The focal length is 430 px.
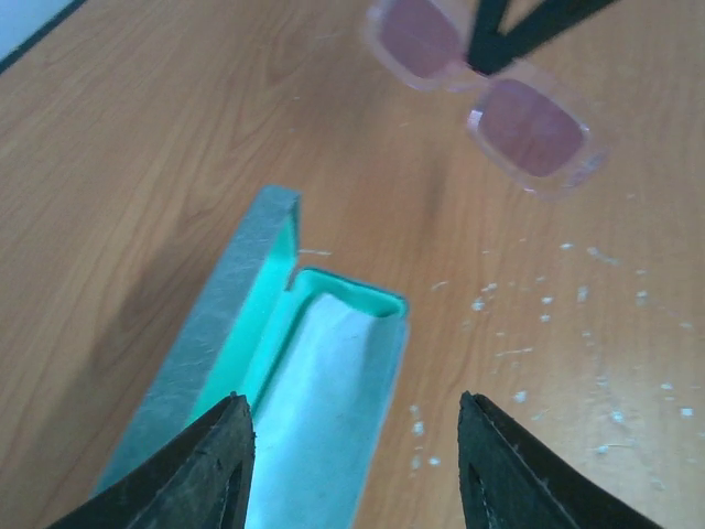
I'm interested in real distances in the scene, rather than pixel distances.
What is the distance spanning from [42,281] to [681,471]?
0.359m

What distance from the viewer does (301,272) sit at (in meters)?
0.242

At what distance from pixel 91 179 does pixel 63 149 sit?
0.118 feet

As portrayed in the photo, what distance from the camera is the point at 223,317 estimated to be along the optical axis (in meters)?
0.154

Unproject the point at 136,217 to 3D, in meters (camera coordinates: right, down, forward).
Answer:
(-0.134, -0.030, 0.269)

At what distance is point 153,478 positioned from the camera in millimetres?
61

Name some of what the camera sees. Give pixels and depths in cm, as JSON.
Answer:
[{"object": "pale cloth", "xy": [320, 408], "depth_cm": 21.5}]

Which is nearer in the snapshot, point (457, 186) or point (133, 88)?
point (457, 186)

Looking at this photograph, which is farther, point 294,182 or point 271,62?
point 271,62

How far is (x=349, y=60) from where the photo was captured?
0.360 metres

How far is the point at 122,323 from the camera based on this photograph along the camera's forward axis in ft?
0.773

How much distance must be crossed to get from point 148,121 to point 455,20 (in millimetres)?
222

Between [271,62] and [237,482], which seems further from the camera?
[271,62]

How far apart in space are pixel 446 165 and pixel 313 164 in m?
0.095

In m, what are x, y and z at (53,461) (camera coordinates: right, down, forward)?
(-0.139, 0.092, 0.201)

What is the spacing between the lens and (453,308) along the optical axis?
0.255 meters

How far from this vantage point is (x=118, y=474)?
0.414 ft

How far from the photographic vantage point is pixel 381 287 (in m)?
0.258
